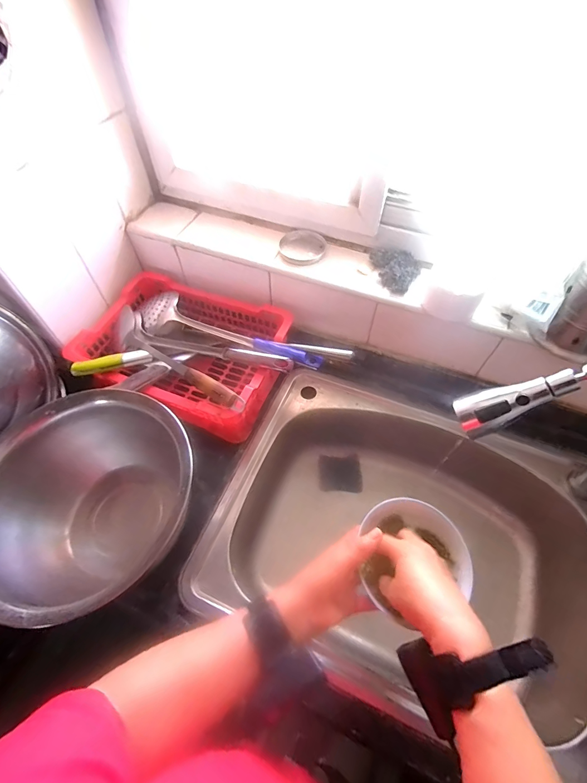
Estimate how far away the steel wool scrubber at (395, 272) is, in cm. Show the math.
Edges: (371, 266), (421, 266)
True size ~ 8.4 cm
Size in the image = 421 - 371 = 50 px
Focal length ~ 360 px
Depth = focal length * true size / size in the image = 360 * 8.4 / 50 = 60.5 cm
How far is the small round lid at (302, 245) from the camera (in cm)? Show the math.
Edges: (278, 247), (327, 247)
True size ~ 8.9 cm
Size in the image = 327 - 278 = 49 px
Depth = focal length * true size / size in the image = 360 * 8.9 / 49 = 65.4 cm
